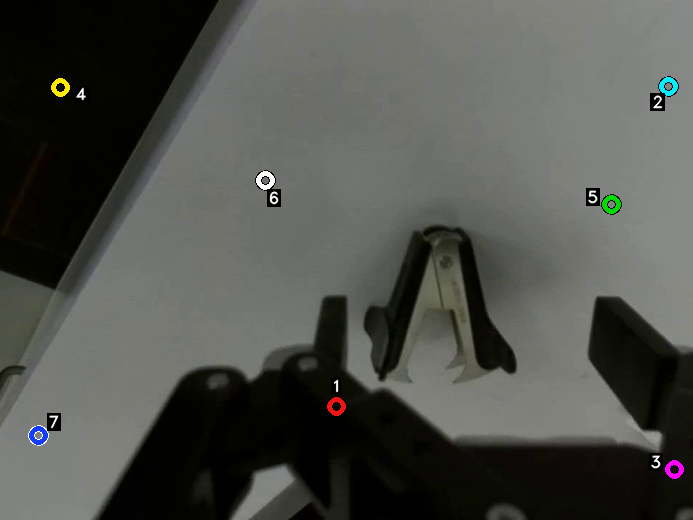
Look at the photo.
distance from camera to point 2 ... 148 millimeters.
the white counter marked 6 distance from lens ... 155 millimeters.
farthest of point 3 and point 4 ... Point 4.
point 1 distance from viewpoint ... 97 millimeters.
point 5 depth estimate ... 174 millimeters.
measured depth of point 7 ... 224 millimeters.
